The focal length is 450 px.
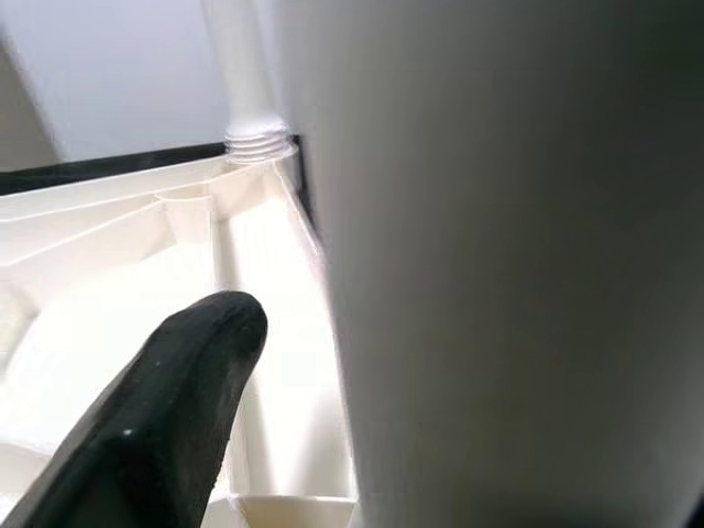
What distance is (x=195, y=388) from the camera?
0.208 feet

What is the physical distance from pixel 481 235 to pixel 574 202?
0.056 feet

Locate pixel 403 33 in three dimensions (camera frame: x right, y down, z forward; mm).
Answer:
(10, -42, 83)

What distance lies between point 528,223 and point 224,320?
0.177ft

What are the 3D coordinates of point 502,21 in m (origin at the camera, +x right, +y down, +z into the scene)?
(0.024, -0.037, 0.070)

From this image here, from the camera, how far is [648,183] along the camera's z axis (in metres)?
0.062

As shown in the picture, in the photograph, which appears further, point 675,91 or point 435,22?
point 435,22

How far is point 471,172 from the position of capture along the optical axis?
7.9 centimetres

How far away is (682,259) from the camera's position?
0.064 meters

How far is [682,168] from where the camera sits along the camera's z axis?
6.1 cm

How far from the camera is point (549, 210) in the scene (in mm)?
69

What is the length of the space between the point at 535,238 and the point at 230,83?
30.8 centimetres

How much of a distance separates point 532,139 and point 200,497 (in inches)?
3.00

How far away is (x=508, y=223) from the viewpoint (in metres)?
0.074

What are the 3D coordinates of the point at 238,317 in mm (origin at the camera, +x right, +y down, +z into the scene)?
(-21, 11, 82)

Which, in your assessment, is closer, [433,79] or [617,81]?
[617,81]

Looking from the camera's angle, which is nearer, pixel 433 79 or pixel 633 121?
pixel 633 121

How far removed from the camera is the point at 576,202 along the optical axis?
0.219 feet

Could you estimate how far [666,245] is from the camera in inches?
2.51
